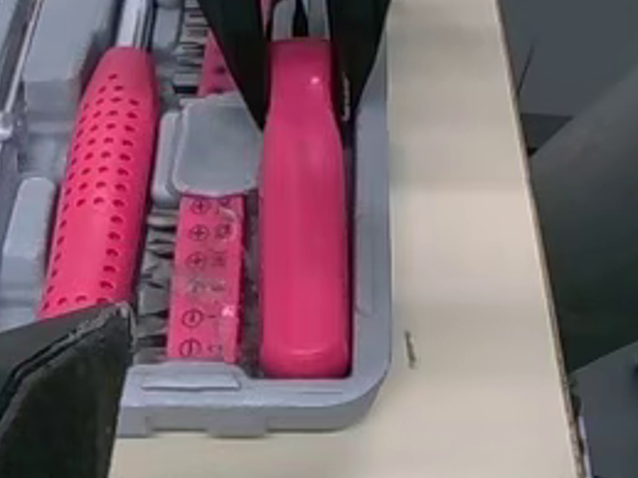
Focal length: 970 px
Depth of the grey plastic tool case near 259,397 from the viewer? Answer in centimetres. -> about 21.3 centimetres
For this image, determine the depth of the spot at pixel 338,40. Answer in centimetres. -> about 25.4 centimetres
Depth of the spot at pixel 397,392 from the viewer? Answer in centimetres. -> about 23.1 centimetres
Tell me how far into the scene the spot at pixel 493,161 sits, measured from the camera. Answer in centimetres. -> about 27.1 centimetres
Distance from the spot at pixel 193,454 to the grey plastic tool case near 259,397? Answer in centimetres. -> about 2.3 centimetres
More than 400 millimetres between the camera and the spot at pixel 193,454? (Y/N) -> N
